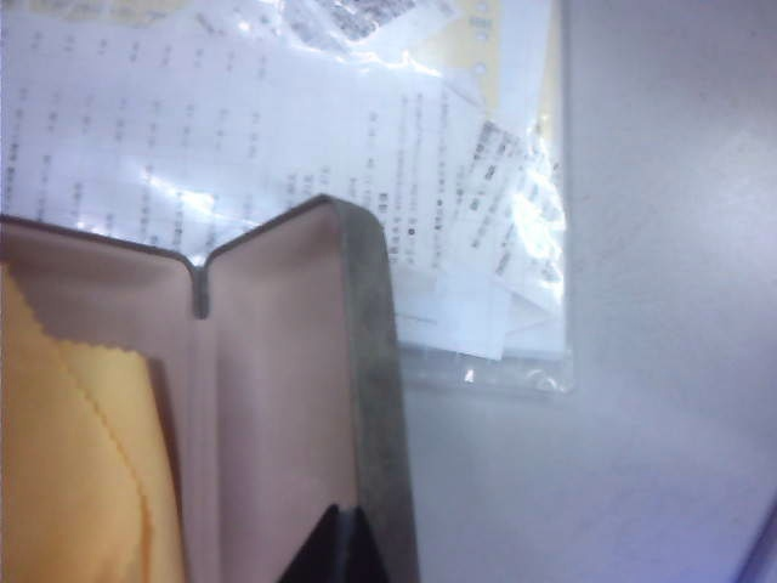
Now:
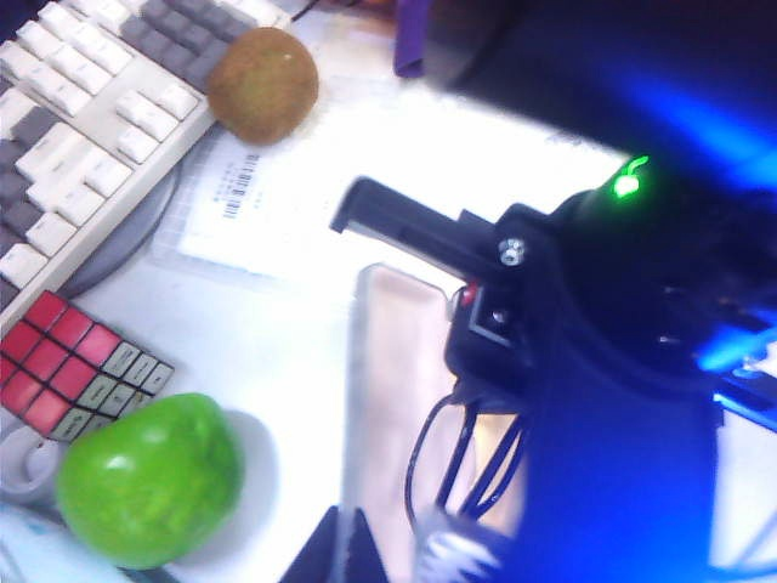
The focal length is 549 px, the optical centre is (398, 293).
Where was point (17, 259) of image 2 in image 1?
out of view
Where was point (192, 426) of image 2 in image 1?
out of view
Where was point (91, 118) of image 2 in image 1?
out of view
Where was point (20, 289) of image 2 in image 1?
out of view
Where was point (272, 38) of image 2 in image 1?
out of view
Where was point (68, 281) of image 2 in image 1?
out of view
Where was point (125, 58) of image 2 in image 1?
out of view
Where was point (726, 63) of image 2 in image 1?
moved
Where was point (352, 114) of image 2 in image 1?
out of view
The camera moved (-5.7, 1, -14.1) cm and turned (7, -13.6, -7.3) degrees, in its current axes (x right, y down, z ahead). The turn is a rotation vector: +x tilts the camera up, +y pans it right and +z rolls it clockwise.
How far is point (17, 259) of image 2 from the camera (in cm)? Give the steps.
Match in image 1: out of view, so can't triangulate
Estimated depth: about 31.8 cm
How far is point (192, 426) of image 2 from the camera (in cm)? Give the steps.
Match in image 1: out of view, so can't triangulate
Estimated depth: about 24.9 cm
